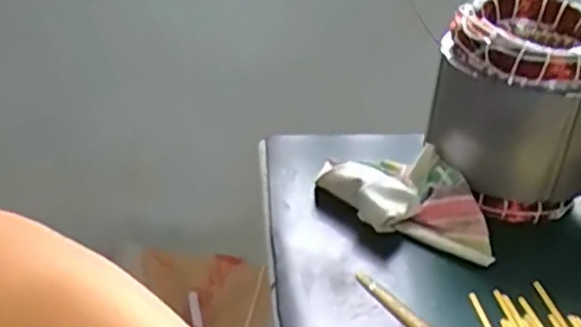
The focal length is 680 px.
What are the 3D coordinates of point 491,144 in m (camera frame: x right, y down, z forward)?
(0.173, -0.016, 0.593)

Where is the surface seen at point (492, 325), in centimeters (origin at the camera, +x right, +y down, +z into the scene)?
(14.6, 11.8, 49.7)

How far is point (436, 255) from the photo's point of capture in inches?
22.56

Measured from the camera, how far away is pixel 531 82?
550 mm

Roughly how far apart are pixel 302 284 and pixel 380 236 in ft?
0.29

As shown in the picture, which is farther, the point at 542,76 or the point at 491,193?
the point at 491,193

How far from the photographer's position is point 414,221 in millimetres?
585

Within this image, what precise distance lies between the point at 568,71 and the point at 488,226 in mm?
140

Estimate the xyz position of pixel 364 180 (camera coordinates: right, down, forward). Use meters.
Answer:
(0.064, 0.015, 0.592)

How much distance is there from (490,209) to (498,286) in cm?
9.2

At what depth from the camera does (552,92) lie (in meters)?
0.55

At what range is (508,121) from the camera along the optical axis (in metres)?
0.58

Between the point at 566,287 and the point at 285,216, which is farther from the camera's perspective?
the point at 285,216

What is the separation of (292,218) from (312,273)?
0.248 feet

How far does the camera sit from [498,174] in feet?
1.97

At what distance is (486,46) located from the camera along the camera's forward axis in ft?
1.78

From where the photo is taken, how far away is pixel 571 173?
57.9 centimetres

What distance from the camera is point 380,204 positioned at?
568 millimetres

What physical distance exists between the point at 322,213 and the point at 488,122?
167mm
